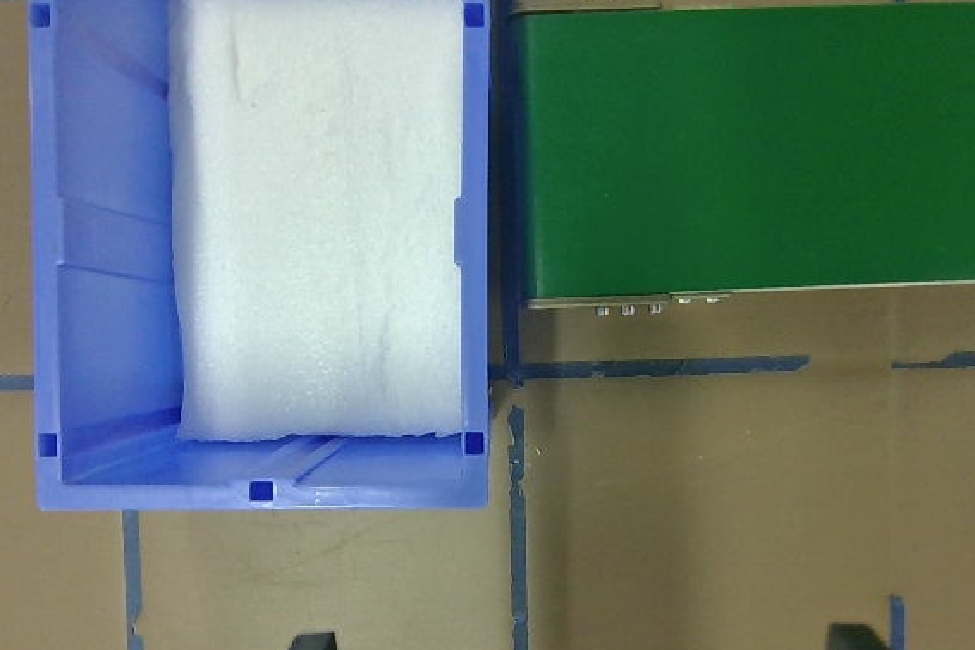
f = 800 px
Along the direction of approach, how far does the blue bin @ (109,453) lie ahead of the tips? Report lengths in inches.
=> 9.1
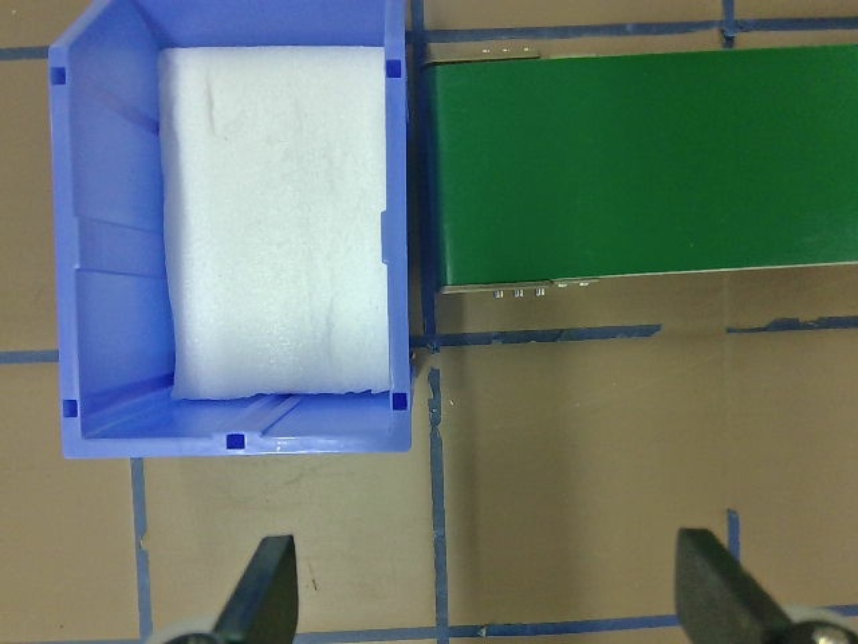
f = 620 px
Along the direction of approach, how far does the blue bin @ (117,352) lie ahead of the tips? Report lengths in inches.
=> 9.5
